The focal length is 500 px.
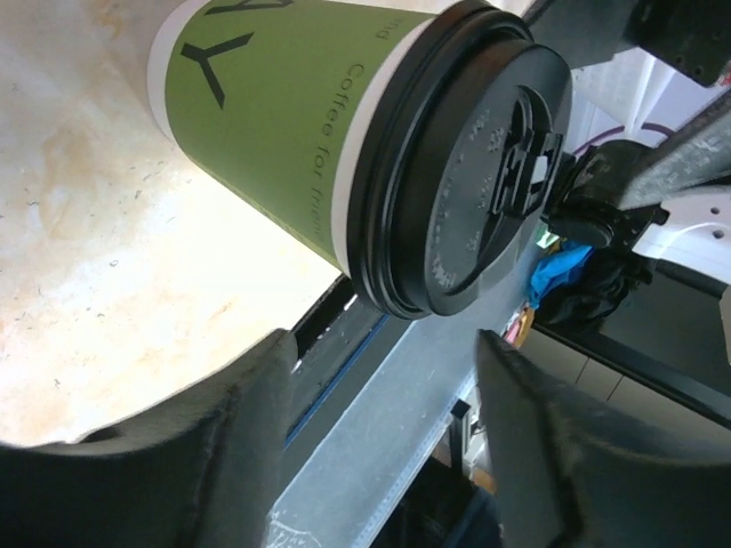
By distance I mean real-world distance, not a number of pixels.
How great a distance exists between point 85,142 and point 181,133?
31 millimetres

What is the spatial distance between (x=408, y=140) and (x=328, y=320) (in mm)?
259

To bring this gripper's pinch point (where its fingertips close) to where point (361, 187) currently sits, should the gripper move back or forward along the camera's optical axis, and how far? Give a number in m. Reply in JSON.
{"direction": "back", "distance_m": 0.033}

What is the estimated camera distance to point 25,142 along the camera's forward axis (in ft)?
0.494

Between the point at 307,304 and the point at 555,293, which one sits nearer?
the point at 307,304

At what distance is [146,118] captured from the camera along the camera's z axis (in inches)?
7.01

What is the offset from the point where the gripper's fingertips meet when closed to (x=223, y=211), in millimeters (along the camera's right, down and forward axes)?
(-70, -48, 79)

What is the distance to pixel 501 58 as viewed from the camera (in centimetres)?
11.2

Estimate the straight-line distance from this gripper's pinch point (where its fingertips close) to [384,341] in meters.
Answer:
0.299

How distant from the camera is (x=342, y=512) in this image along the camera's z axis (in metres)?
0.573

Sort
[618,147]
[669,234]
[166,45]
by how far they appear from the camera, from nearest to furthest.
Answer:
1. [166,45]
2. [669,234]
3. [618,147]

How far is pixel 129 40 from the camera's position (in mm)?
161

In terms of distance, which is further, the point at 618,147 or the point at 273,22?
the point at 618,147

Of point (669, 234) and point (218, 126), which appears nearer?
point (218, 126)

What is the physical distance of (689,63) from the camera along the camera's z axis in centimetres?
18.8

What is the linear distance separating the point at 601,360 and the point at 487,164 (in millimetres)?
4602

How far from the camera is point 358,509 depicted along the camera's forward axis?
0.626 meters

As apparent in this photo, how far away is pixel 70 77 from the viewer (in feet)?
0.498

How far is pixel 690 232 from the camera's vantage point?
0.377 m

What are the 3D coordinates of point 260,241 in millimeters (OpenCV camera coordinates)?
(-54, -17, 259)

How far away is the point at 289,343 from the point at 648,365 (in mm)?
4705

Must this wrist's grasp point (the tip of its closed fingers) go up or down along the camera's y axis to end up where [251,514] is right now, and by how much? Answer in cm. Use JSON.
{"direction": "down", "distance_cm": 2.9}

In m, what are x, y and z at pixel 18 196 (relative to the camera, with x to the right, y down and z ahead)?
(-0.108, -0.024, 0.156)

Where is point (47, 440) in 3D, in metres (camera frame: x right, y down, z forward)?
(-0.131, 0.068, 0.206)

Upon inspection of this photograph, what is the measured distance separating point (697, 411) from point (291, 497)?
4624 millimetres

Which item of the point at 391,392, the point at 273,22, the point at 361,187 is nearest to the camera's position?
the point at 361,187

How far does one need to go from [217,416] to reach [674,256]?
418mm
